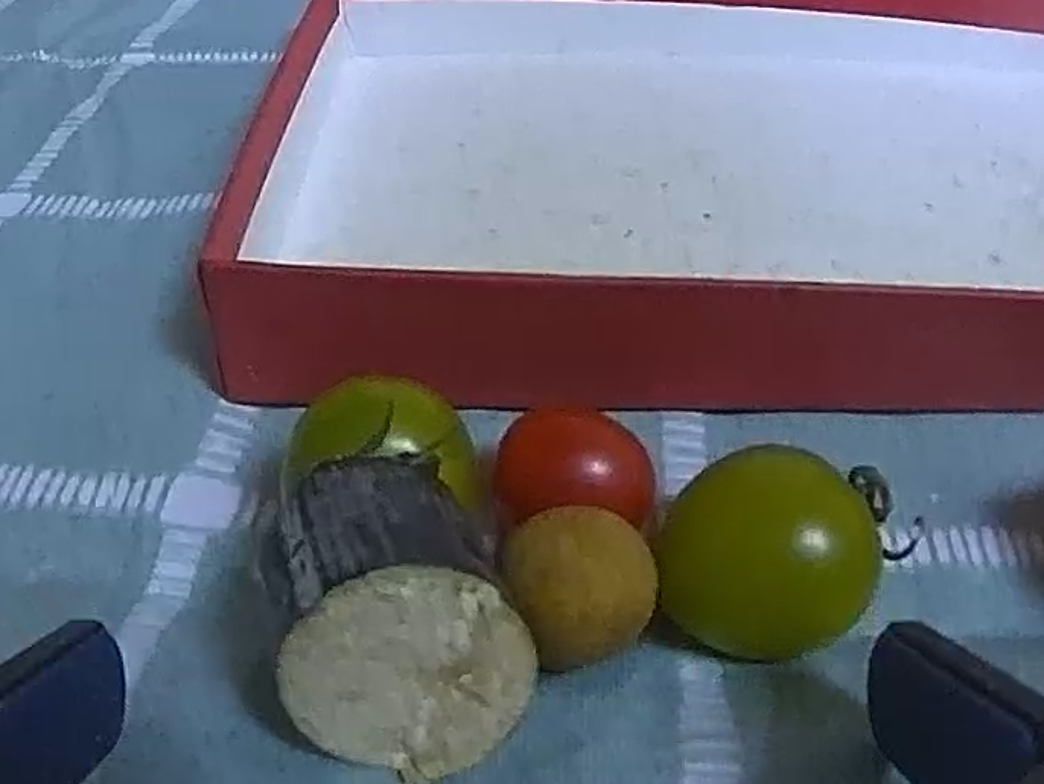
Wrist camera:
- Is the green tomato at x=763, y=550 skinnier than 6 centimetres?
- yep
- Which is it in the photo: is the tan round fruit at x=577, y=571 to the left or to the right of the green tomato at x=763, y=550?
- left
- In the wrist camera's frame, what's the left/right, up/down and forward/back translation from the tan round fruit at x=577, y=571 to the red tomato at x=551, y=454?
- left 0.3 centimetres; up 1.5 centimetres; forward 2.1 centimetres
